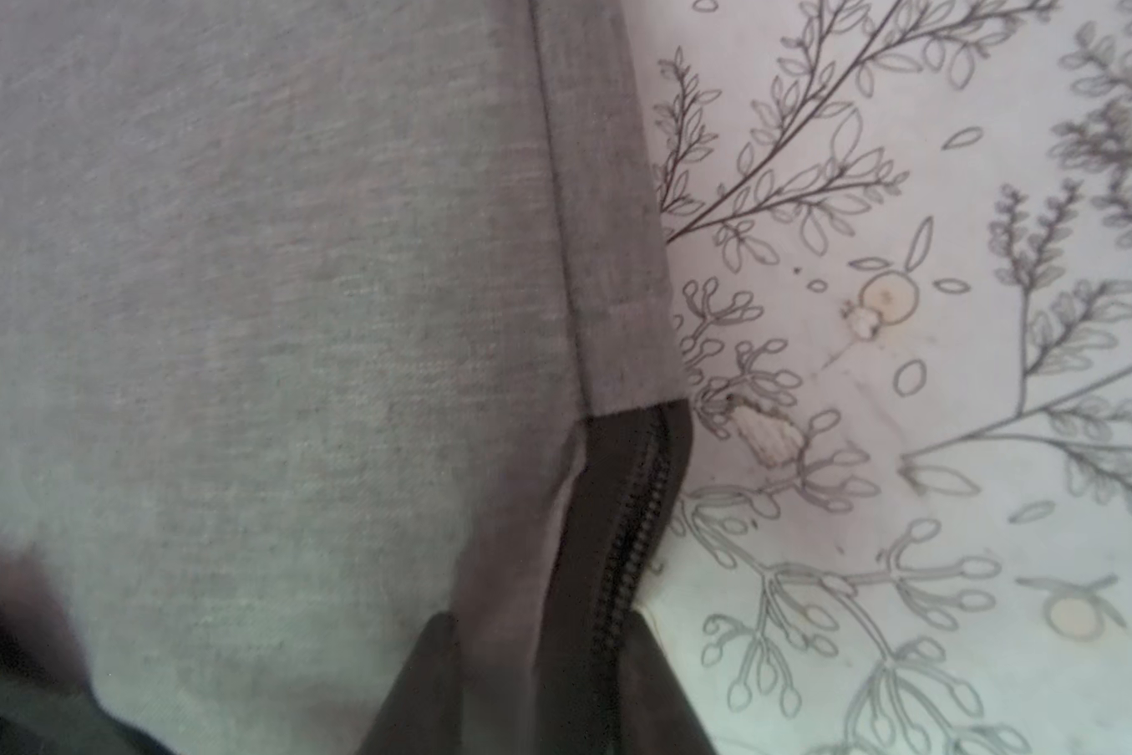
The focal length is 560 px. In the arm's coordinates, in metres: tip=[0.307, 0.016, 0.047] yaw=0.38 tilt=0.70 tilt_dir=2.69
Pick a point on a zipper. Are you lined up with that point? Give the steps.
Zipper: at (632, 524)
Where the gripper would land, going straight down: (535, 656)
Gap right in the picture ≈ 0.014 m
Gap up in the picture ≈ 0.021 m
Picture right, in the arm's axes = (cos(yaw), sin(yaw)) = (cos(0.38), sin(0.38)) = (0.929, 0.371)
Picture up, in the arm's axes = (-sin(yaw), cos(yaw)) = (-0.371, 0.929)
Move = gap right × picture right + gap up × picture up = 0.014 × (0.929, 0.371) + 0.021 × (-0.371, 0.929) = (0.005, 0.025) m
Goal = tip + move = (0.307, 0.016) + (0.005, 0.025) = (0.312, 0.041) m
Distance to move = √(0.005² + 0.025²) = 0.025 m
Lined up (within 0.02 m)? 0.025 ≥ 0.02, so no
